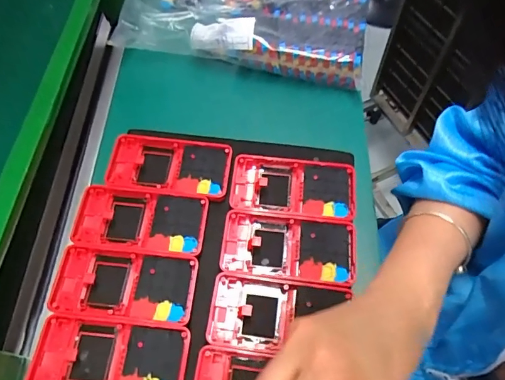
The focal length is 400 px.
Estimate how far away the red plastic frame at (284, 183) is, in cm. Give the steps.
Edges: (231, 181), (355, 192)
Physical span: about 12.4 cm
Span in pixels = sqrt((355 - 231)^2 + (192 - 181)^2) = 124 px
Depth = focal length * physical span / span in pixels = 400 * 12.4 / 124 = 40.0 cm
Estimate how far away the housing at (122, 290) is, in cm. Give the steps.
Edges: (56, 278), (194, 292)
Physical span: about 12.3 cm
Span in pixels = sqrt((194 - 56)^2 + (292 - 278)^2) = 139 px
Depth = focal length * physical span / span in pixels = 400 * 12.3 / 139 = 35.4 cm
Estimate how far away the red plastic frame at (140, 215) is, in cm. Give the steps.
Edges: (77, 212), (205, 229)
Physical span: about 12.3 cm
Span in pixels = sqrt((205 - 77)^2 + (229 - 212)^2) = 129 px
Depth = focal length * physical span / span in pixels = 400 * 12.3 / 129 = 38.1 cm
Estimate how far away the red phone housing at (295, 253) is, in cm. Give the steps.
Edges: (222, 240), (355, 256)
Physical span: about 12.6 cm
Span in pixels = sqrt((355 - 222)^2 + (256 - 240)^2) = 134 px
Depth = focal length * physical span / span in pixels = 400 * 12.6 / 134 = 37.6 cm
